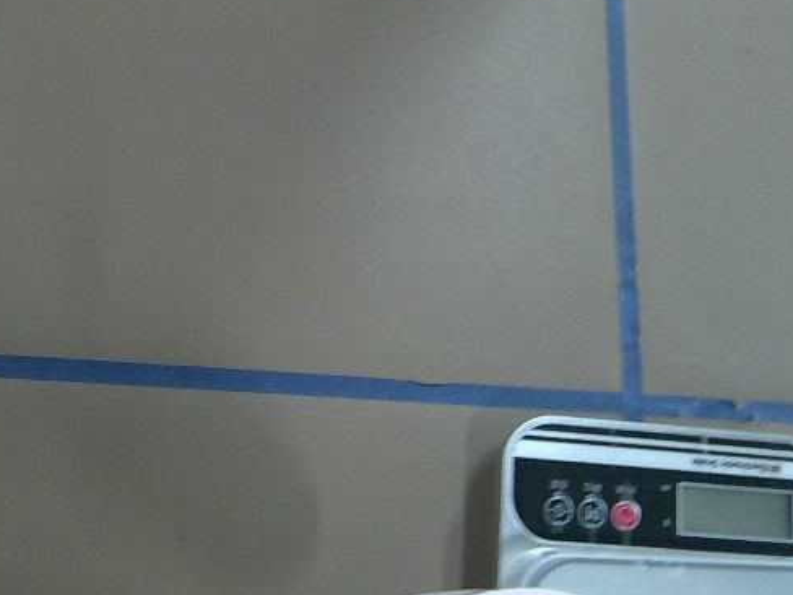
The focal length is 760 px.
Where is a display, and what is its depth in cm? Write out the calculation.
Pixel: (710, 511)
Edge pixels: (735, 539), (738, 486)
Size in the image = √((738 − 735)² + (539 − 486)²) = 53 px
Real size ≈ 2.3 cm
Depth = focal length × real size / size in the image = 760 × 2.3 / 53 = 33.0 cm
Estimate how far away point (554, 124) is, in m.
0.369
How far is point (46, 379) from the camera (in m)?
0.322
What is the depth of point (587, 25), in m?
0.382
